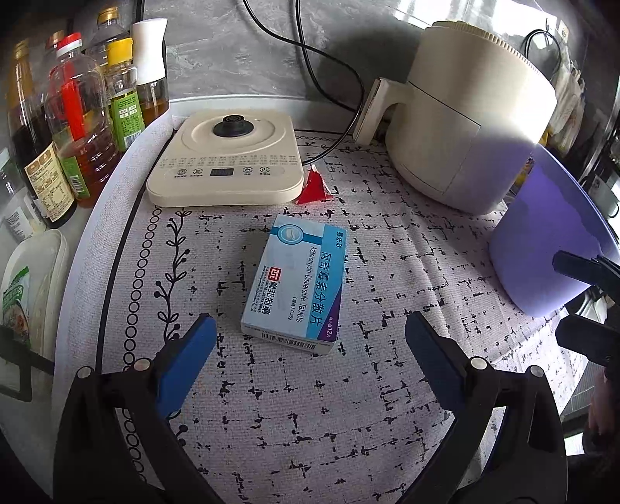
Operator: Find the depth of the point at (x=340, y=328). Tell me briefly.
Robot: Somewhere near 17.7 centimeters.
Operator: Find the depth of the point at (x=262, y=243). Tell me briefly.
Robot: Somewhere near 21.5 centimeters.
Operator: Find the depth of the point at (x=238, y=226). Tell me briefly.
Robot: Somewhere near 22.2 centimeters.
Operator: Find the depth of the point at (x=302, y=225). Tell me briefly.
Robot: Somewhere near 20.4 centimeters.
Operator: Find the depth of the point at (x=497, y=334). Tell me briefly.
Robot: Somewhere near 18.9 centimeters.
Operator: Find the depth of the point at (x=263, y=268). Tell me briefly.
Robot: Somewhere near 17.1 centimeters.
Operator: Need depth of the point at (x=305, y=312) from the camera. Tell me briefly.
Robot: Around 15.6 centimeters.
